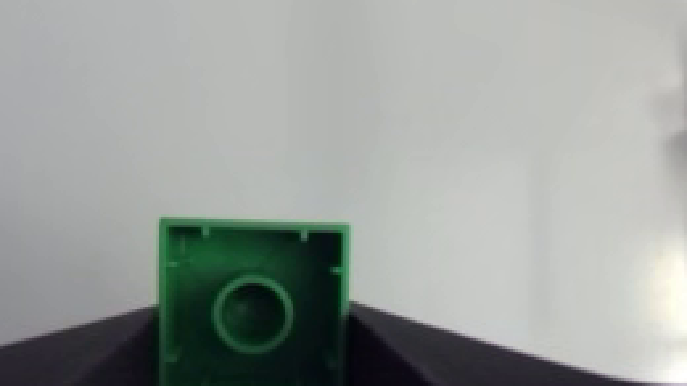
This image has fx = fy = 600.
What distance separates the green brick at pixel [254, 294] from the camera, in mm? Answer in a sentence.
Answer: The range from the camera to the green brick at pixel [254, 294] is 99 mm.
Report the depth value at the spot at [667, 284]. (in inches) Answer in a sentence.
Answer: The depth of the spot at [667, 284] is 8.9 in.
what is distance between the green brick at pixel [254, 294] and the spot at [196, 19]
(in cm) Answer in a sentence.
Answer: From the green brick at pixel [254, 294] to the spot at [196, 19] it is 15.1 cm.
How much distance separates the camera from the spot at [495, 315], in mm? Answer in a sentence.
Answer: The distance between the lens and the spot at [495, 315] is 213 mm.
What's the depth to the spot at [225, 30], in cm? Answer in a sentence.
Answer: From the lens, the spot at [225, 30] is about 21.9 cm away.
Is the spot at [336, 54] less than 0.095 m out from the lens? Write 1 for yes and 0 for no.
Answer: 0
